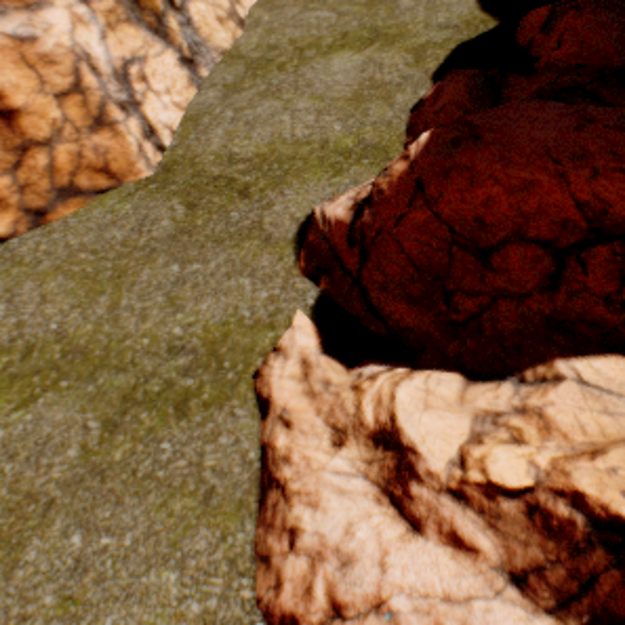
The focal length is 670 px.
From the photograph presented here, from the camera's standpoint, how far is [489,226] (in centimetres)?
654

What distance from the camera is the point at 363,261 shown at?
7464 mm

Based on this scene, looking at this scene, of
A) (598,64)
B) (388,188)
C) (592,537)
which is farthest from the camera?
(598,64)

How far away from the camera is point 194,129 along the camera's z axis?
1031 cm

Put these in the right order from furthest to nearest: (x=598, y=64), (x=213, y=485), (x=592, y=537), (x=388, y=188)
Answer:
(x=598, y=64), (x=388, y=188), (x=213, y=485), (x=592, y=537)

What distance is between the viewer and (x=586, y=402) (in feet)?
18.8

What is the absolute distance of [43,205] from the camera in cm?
970

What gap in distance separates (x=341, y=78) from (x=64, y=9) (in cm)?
398

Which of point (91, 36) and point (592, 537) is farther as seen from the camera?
point (91, 36)

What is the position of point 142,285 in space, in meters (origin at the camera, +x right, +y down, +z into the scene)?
(-1.94, -0.41, 8.53)

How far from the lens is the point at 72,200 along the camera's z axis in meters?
9.76

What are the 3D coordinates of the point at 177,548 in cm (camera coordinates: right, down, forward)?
(-104, 187, 643)

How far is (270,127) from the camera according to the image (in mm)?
9797

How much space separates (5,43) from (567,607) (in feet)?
29.9

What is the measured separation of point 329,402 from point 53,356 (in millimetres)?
3341

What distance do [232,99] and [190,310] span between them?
4.12m

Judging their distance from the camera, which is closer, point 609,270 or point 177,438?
point 609,270

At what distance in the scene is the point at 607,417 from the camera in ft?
18.4

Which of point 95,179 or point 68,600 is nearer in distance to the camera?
point 68,600

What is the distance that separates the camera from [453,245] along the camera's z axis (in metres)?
6.81

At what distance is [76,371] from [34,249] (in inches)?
92.5

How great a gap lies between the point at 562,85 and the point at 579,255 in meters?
2.79

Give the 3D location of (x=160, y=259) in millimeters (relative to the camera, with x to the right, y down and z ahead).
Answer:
(-1784, -724, 8707)
